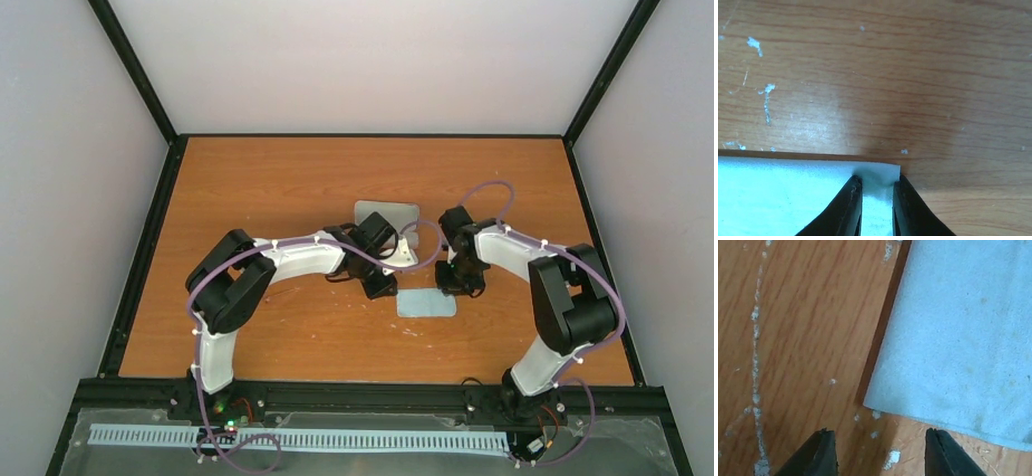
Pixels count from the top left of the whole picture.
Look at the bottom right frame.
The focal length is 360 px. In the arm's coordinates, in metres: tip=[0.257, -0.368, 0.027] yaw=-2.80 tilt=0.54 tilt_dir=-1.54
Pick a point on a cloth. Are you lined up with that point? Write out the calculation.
Cloth: pixel (1015, 276)
Where the gripper would land: (871, 437)
Error right in the picture ≈ 0.049 m
Error up in the picture ≈ 0.052 m
Picture right, in the arm's axes = (cos(yaw), sin(yaw)) = (cos(-2.80), sin(-2.80)) = (-0.942, -0.335)
Picture up, in the arm's axes = (-sin(yaw), cos(yaw)) = (0.335, -0.942)
Move = error right × picture right + error up × picture up = 0.049 × (-0.942, -0.335) + 0.052 × (0.335, -0.942) = (-0.029, -0.065) m
New position = tip + move = (0.257, -0.368) + (-0.029, -0.065) = (0.228, -0.433) m
Distance to move = √((-0.029)² + (-0.065)²) = 0.071 m
Lined up (within 0.02 m)? 0.071 ≥ 0.02, so no
